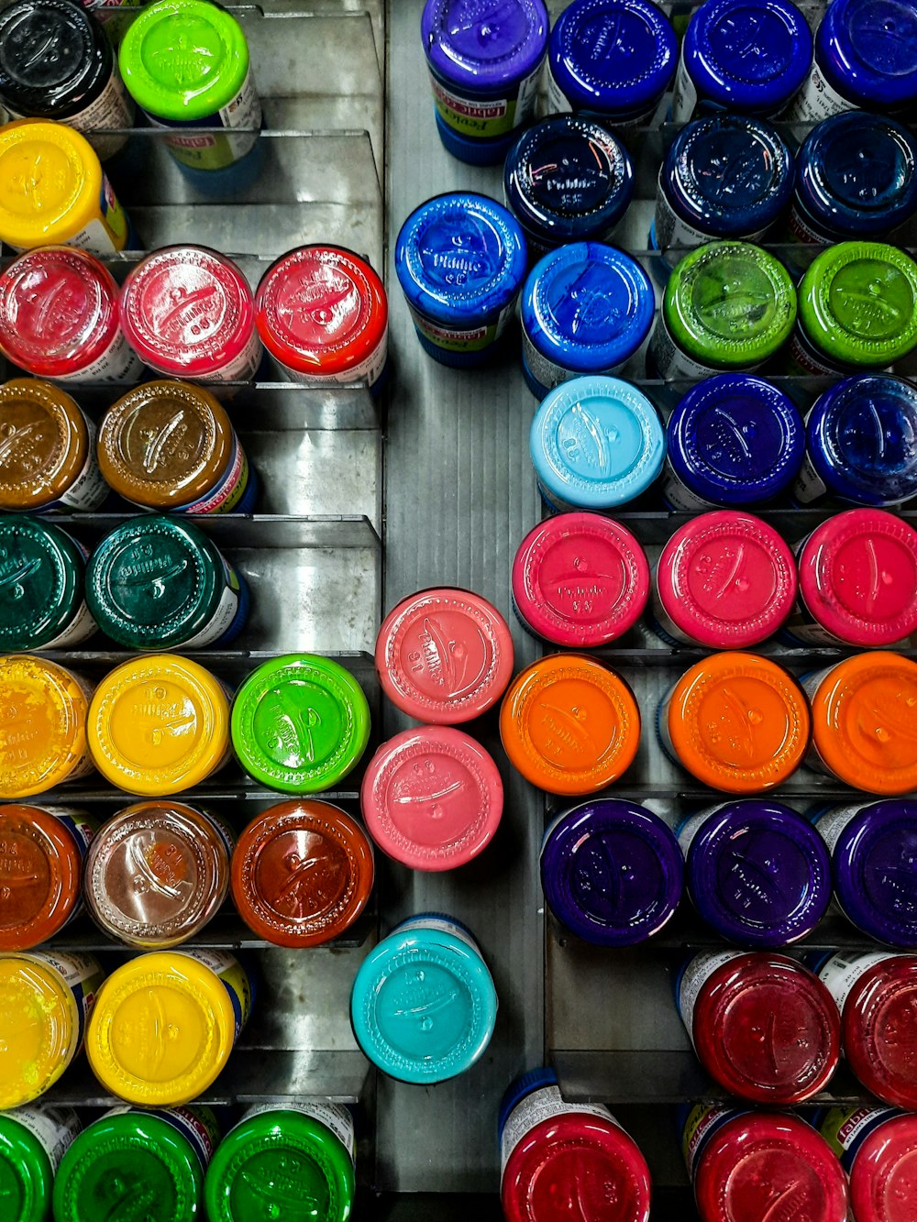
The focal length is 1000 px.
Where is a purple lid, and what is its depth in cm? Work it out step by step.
Pixel: (612, 872)
Edges: (571, 810), (652, 934)
Apparent size = sqrt((652 - 571)^2 + (934 - 810)^2) = 148 px
Physical size ≈ 3.0 cm
Distance from the camera = focal length * physical size / apparent size = 1000 * 3.0 / 148 = 20.3 cm
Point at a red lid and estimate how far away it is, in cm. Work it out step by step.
Pixel: (767, 1029)
Edges: (721, 967), (816, 1094)
Apparent size = sqrt((816 - 721)^2 + (1094 - 967)^2) = 159 px
Physical size ≈ 3.2 cm
Distance from the camera = focal length * physical size / apparent size = 1000 * 3.2 / 159 = 20.1 cm
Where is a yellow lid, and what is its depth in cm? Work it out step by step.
Pixel: (160, 1029)
Edges: (127, 1099), (194, 960)
Apparent size = sqrt((194 - 127)^2 + (1099 - 960)^2) = 154 px
Physical size ≈ 3.1 cm
Distance from the camera = focal length * physical size / apparent size = 1000 * 3.1 / 154 = 20.1 cm
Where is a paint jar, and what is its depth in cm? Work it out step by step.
Pixel: (421, 995)
Edges: (414, 1083), (433, 913)
Apparent size = sqrt((433 - 414)^2 + (1083 - 913)^2) = 171 px
Physical size ≈ 3.5 cm
Distance from the camera = focal length * physical size / apparent size = 1000 * 3.5 / 171 = 20.5 cm
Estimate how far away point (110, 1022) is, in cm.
20.3
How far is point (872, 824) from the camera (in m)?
0.205
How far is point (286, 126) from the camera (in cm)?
25.8
